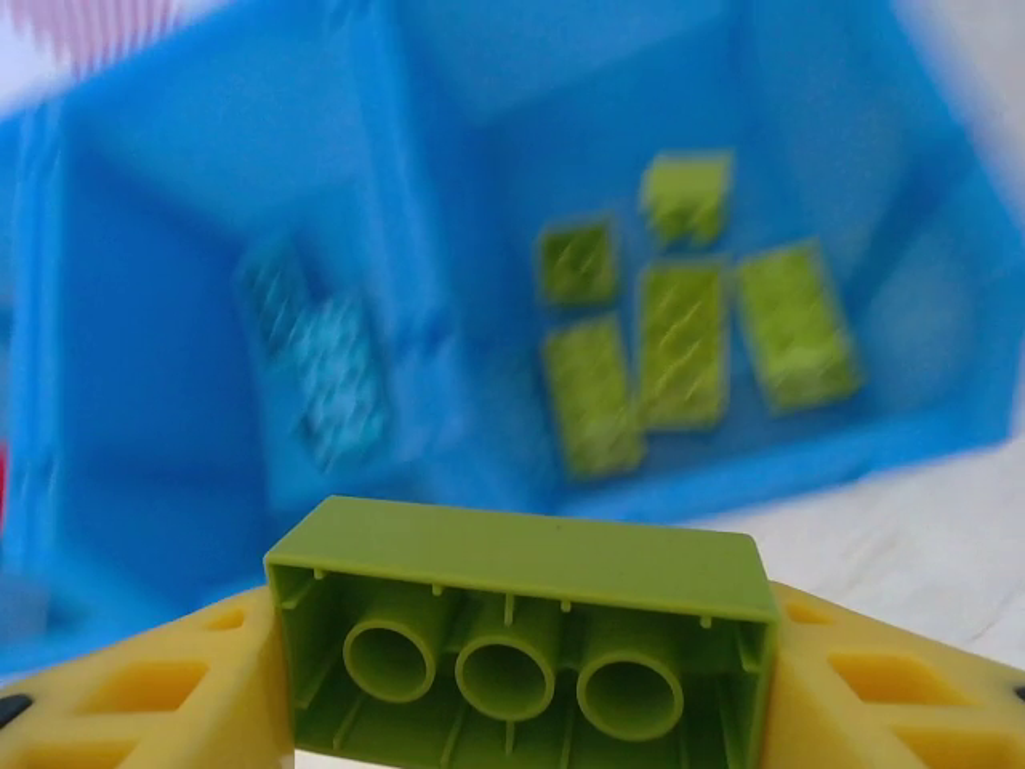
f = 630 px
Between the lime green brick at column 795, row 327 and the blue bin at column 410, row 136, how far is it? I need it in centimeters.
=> 16.0 cm
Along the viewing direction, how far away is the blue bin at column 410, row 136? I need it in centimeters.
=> 20.4 cm
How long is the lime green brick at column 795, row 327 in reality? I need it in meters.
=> 0.064 m
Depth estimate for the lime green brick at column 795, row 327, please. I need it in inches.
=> 9.6 in
